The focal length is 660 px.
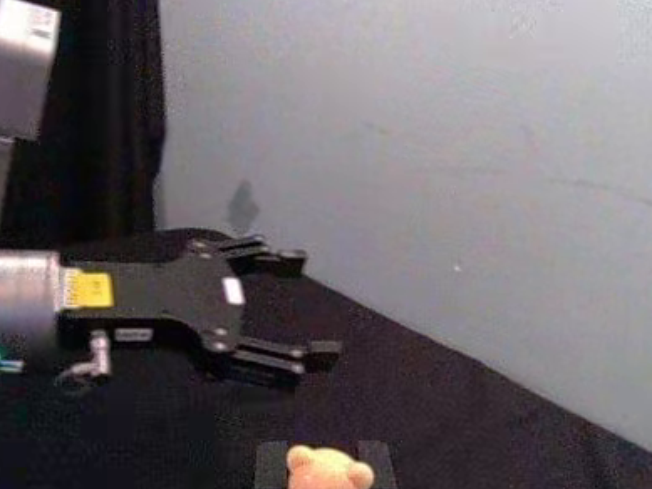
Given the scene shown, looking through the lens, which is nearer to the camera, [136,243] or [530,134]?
[530,134]

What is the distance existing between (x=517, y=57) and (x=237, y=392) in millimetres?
346

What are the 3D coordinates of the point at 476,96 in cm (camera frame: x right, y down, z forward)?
(12.6, -12.5, 56.4)

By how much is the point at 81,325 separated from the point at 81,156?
2.331ft

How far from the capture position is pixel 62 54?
0.917m

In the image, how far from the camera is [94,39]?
91.0 centimetres

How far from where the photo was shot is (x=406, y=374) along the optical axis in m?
0.565

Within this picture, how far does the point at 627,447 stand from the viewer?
48.4 centimetres

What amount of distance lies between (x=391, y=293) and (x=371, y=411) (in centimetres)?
18.6

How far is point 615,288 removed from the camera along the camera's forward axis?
49.9cm

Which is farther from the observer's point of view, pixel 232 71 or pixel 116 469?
pixel 232 71

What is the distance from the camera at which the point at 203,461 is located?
1.419ft

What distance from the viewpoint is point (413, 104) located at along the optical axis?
2.025 ft

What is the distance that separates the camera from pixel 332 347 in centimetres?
35.8

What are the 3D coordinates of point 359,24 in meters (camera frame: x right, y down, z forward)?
(0.032, -0.215, 0.649)

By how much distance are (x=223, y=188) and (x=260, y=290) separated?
216mm

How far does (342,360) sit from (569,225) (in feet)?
0.715

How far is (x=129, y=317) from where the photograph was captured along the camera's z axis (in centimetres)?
33.3

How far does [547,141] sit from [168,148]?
60.4 centimetres

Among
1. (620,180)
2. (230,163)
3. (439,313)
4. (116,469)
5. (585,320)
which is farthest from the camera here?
(230,163)

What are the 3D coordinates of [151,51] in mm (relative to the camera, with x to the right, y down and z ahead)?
(-247, -274, 924)

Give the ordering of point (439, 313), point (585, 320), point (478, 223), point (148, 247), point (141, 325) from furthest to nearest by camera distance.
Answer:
point (148, 247) > point (439, 313) > point (478, 223) > point (585, 320) > point (141, 325)

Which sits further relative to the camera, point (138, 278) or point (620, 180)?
point (620, 180)
